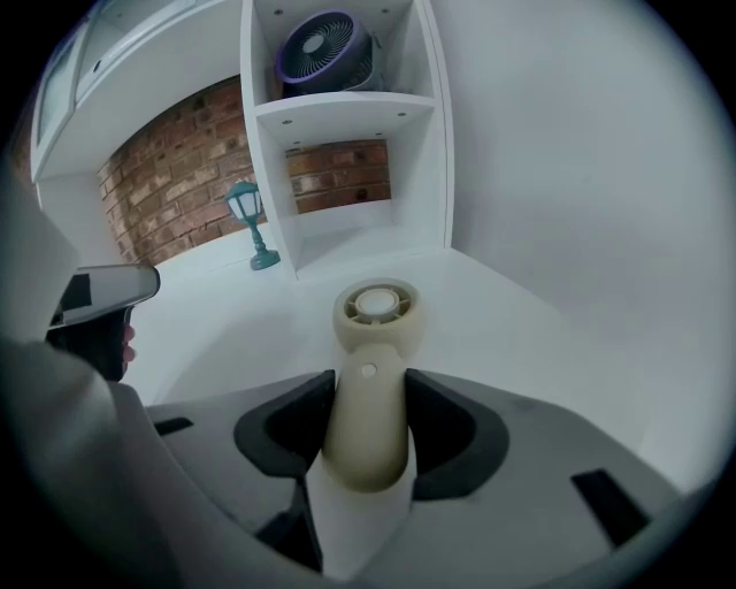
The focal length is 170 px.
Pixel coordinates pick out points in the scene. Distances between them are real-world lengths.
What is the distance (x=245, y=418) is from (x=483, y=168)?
590 millimetres

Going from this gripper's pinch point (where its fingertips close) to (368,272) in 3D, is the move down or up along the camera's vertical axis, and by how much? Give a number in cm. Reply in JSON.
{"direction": "up", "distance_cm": 7.9}

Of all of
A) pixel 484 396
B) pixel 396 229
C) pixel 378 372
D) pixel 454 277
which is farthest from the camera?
pixel 396 229

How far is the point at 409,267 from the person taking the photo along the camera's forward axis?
29.6cm

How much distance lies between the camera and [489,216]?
0.396 m

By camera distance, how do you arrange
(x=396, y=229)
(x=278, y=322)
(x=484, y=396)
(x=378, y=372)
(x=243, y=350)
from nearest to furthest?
(x=484, y=396)
(x=378, y=372)
(x=243, y=350)
(x=278, y=322)
(x=396, y=229)

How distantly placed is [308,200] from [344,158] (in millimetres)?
171

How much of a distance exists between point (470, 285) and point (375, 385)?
0.716 feet

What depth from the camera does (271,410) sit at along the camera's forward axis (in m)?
0.055

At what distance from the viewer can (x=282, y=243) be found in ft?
0.796

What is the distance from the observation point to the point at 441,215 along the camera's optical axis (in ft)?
0.982

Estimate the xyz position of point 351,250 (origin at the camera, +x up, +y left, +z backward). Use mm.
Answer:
(76, 35, -351)

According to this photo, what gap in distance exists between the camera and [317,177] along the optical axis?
46.8 centimetres

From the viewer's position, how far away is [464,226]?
0.492m

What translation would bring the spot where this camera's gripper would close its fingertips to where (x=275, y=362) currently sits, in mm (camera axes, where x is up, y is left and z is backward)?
(-26, 89, -54)

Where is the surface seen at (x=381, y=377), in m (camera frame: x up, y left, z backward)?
(-0.054, -0.008, -0.096)

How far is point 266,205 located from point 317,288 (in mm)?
144

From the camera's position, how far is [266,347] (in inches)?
6.98

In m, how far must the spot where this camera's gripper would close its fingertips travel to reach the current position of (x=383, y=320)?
0.041

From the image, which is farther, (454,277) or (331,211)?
(331,211)

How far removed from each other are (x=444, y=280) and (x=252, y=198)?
1.275 feet

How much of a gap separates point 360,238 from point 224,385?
368 millimetres

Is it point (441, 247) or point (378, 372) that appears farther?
point (441, 247)

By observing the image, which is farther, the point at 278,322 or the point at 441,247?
the point at 441,247

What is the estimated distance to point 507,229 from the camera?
1.162 feet

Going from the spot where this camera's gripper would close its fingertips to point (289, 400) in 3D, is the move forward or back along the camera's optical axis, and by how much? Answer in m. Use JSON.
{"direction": "back", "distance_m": 0.042}

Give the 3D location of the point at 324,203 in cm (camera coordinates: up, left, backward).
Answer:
(26.6, 13.7, -51.1)
